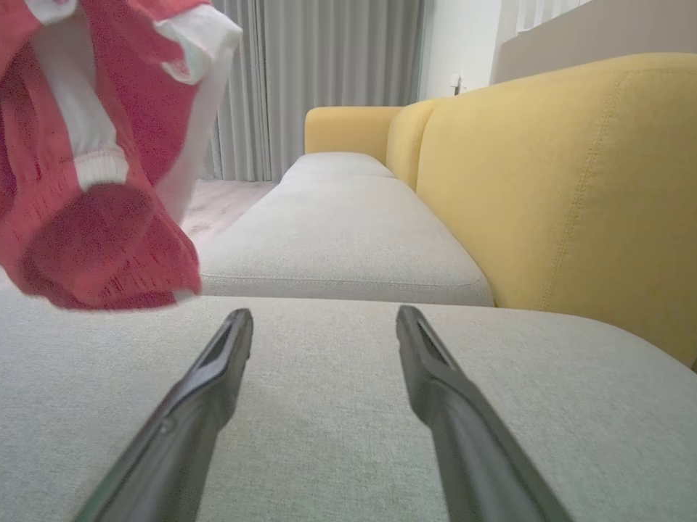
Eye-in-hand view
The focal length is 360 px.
What depth would a depth sensor at the camera report for point (637, 439)?
Options: 25 cm | 15 cm | 9 cm
25 cm

Distance of point (356, 88) from camera < 170 cm?
Options: Yes | No
No

What is the depth value of point (610, 440)?
Options: 18 cm | 12 cm | 25 cm
25 cm

Tell me how far into the scene point (633, 396) sits, measured from the camera.
Options: 30 cm | 46 cm
30 cm

